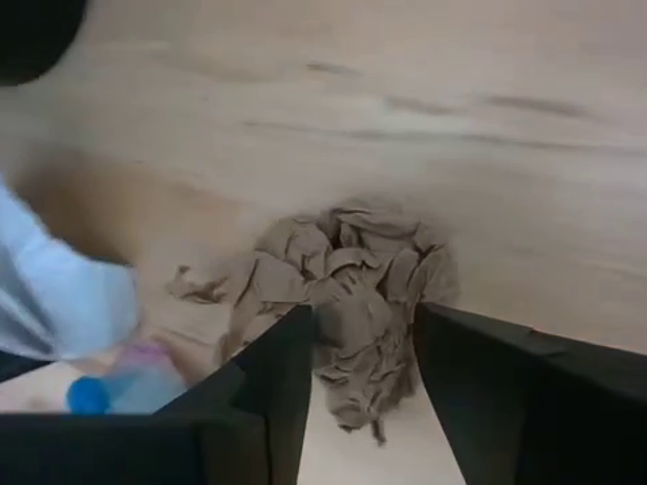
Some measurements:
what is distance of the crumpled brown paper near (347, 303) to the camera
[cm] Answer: 11.5
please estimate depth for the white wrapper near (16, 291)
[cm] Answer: 14.2
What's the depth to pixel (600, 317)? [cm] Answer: 10.7
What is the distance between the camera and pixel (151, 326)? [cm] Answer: 15.8
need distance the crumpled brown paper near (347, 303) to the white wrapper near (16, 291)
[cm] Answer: 11.1
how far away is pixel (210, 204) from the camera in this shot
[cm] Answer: 14.1
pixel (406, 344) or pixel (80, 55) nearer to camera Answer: pixel (406, 344)
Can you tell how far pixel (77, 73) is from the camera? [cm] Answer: 15.2
